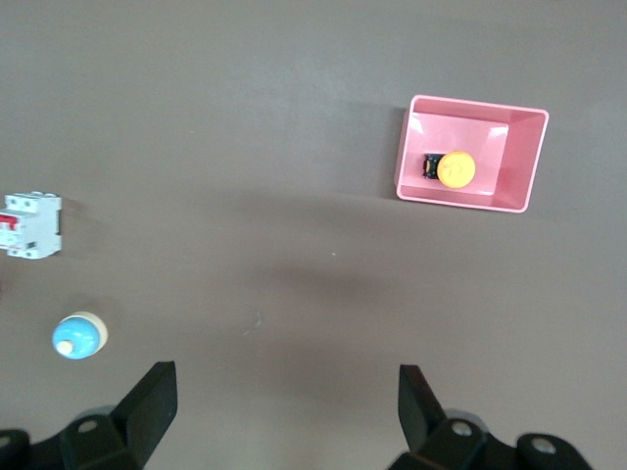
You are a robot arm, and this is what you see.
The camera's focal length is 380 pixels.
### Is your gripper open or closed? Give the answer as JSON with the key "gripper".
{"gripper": "open"}

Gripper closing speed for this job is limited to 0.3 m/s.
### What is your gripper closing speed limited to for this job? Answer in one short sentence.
My gripper closing speed is limited to 0.3 m/s.

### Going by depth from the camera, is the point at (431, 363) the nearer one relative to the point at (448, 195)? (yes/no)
no

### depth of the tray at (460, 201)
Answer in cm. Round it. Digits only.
43

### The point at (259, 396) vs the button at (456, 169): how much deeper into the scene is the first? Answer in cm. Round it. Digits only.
16

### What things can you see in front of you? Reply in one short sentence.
I can see a pink tray holding a yellow-topped black item, a white and red circuit breaker, a round blue and cream object, and my two black gripper fingers on a grey surface.

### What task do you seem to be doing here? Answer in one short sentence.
I seem to be sorting small electrical parts into a pink tray.

